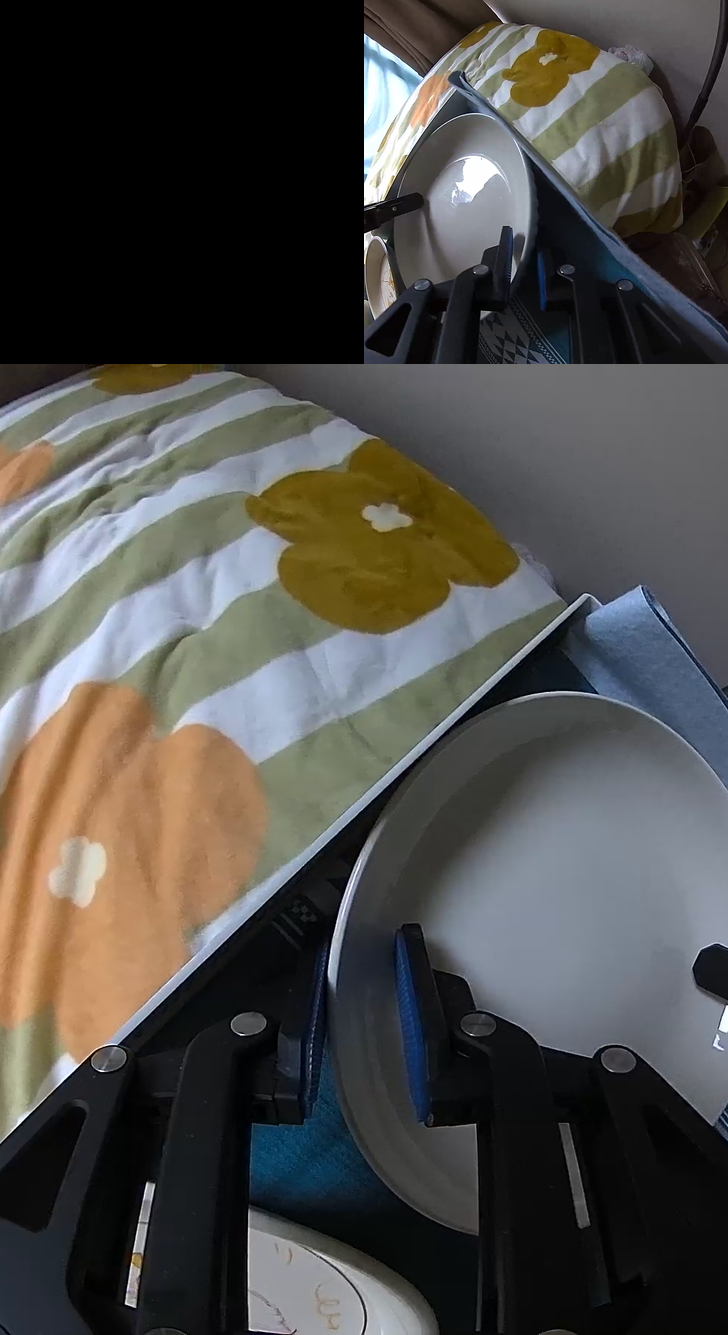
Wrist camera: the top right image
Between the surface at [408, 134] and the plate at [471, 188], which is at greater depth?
The surface at [408, 134]
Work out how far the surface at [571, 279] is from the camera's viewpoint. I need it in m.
0.070 m
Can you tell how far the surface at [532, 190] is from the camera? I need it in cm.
10.4 cm
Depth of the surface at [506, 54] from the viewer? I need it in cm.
49.8 cm
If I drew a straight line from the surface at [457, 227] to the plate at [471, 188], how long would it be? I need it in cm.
4.0 cm
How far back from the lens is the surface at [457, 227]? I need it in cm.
15.7 cm
